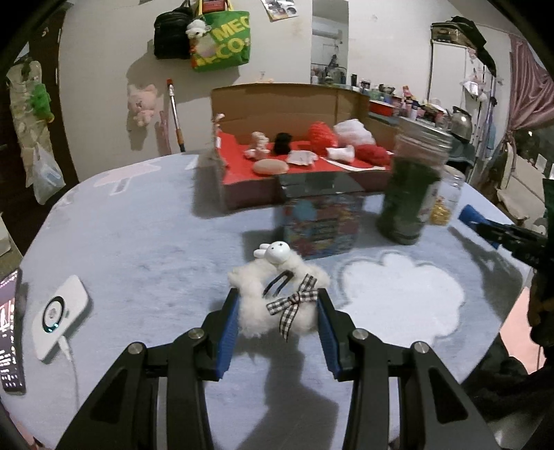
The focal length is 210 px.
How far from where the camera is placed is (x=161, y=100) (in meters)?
0.935

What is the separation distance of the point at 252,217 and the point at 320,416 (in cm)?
19.4

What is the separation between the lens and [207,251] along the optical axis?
188mm

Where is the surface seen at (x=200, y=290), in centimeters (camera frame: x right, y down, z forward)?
(-6.1, 3.9, 15.6)

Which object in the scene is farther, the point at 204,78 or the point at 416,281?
the point at 204,78

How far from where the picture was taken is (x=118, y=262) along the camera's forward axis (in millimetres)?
172

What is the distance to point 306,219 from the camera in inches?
6.14

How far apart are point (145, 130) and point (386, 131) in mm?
1337

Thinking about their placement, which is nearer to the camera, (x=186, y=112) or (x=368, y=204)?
(x=368, y=204)

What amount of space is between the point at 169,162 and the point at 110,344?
0.356 metres

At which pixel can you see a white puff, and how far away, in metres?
(353,130), 0.384 metres

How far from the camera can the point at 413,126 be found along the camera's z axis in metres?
0.134

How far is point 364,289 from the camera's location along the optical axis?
160 millimetres

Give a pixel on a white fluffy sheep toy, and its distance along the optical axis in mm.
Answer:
[263,301], 107 mm

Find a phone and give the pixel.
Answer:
[9,329]

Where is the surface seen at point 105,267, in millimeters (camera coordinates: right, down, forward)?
(-178, 28, 164)

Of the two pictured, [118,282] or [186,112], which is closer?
[118,282]

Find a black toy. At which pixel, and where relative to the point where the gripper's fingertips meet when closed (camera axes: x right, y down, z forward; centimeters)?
(282, 142), offset (1.0, -21.3, 22.7)

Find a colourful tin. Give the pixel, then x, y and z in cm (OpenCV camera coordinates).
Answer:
[320, 222], at (3.3, -1.4, 16.1)

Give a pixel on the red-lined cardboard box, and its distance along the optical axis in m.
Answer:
[242,189], 0.216 m

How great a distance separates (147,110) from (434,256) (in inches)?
54.49

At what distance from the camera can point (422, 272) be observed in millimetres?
171

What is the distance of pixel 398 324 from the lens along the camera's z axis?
13.4 centimetres
